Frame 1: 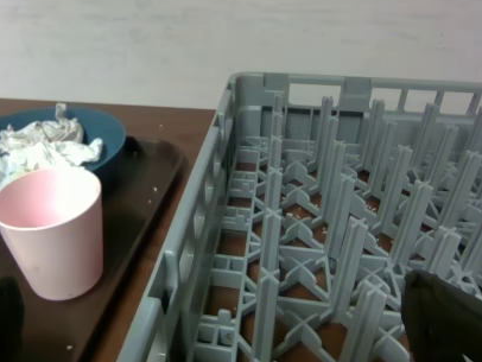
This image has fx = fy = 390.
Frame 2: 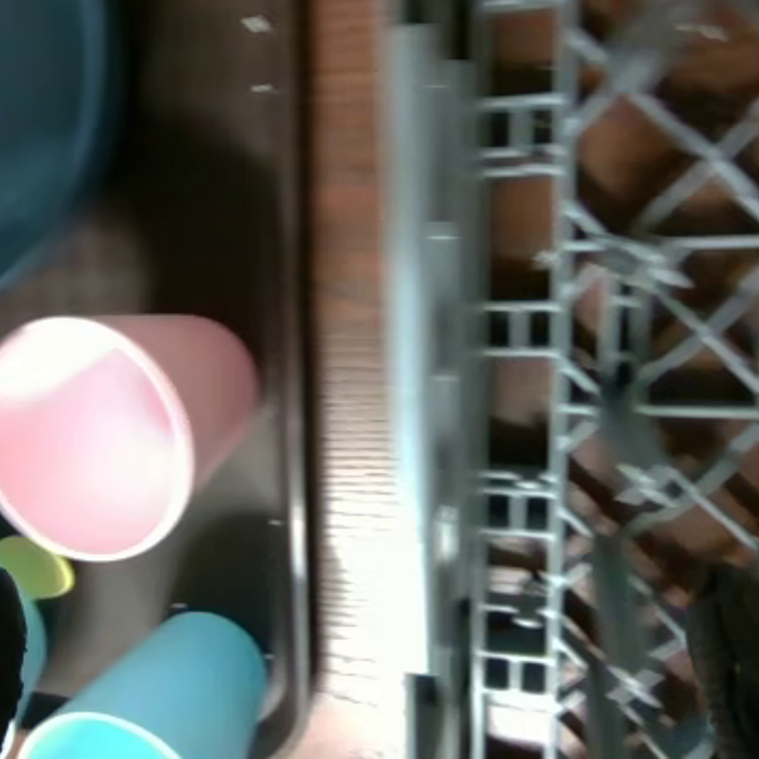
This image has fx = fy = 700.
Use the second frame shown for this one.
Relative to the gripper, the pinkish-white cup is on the left.
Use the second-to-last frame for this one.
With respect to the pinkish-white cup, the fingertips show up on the right side of the frame.
